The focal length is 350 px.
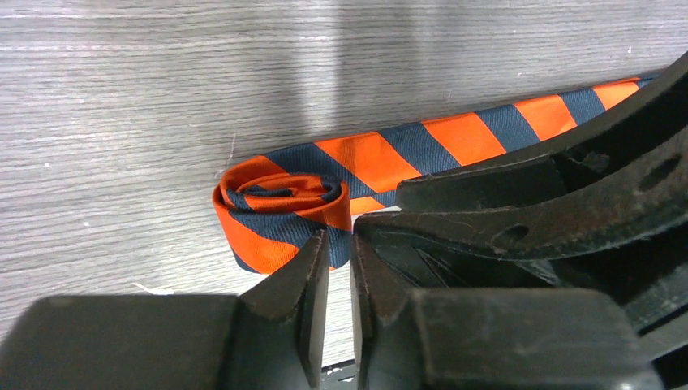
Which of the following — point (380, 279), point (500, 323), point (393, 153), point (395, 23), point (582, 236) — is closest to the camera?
point (500, 323)

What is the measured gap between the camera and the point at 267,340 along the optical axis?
0.047 m

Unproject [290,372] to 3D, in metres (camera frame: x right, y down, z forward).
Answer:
(-0.009, 0.031, 0.061)

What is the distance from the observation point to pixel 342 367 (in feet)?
0.880

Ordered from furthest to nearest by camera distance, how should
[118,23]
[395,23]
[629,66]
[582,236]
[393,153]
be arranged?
[629,66]
[393,153]
[395,23]
[118,23]
[582,236]

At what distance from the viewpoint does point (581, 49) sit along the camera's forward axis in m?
0.195

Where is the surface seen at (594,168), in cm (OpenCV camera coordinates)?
(7.5, -0.9, 10.3)

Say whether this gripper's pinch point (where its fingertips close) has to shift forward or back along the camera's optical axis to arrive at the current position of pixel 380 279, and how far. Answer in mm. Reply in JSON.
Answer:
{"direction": "back", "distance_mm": 59}

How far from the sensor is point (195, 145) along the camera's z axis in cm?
15.6

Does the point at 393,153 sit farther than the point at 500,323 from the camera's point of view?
Yes

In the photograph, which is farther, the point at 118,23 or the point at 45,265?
the point at 45,265

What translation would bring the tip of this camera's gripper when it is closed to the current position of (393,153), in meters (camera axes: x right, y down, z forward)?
(0.027, -0.040, 0.029)

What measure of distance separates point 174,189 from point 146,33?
66mm

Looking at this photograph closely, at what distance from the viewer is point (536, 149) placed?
0.392 feet

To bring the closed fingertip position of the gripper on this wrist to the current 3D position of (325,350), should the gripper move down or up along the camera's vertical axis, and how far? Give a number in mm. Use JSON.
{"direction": "down", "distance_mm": 93}

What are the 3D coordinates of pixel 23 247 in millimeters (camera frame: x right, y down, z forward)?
(-143, 22, 154)

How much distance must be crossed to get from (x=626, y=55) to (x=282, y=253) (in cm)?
23.0

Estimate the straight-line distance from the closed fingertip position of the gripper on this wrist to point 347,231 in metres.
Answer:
0.007

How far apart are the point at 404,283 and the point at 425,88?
0.394 feet

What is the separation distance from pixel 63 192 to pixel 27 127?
1.14 inches

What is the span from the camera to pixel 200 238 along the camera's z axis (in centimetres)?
17.9

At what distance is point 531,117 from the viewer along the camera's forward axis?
0.632ft

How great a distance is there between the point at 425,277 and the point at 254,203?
0.239 ft

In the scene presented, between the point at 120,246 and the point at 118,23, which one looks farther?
the point at 120,246

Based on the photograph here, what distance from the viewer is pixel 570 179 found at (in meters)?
0.109

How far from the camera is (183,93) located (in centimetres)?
14.5

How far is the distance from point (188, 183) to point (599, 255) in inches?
6.17
